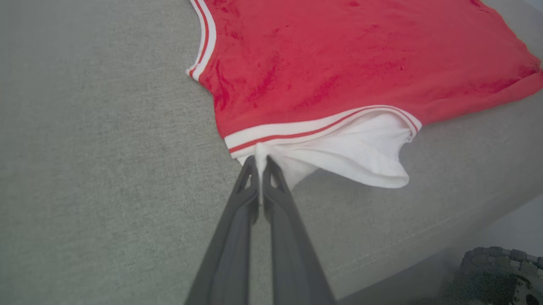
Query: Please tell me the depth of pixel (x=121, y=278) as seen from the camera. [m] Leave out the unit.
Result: 0.127
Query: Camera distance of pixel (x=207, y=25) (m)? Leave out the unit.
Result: 0.228
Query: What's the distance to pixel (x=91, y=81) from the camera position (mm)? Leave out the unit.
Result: 184
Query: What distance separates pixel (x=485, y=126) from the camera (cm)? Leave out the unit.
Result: 21.3
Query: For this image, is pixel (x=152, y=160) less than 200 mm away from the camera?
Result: yes
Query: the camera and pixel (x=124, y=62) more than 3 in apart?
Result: yes
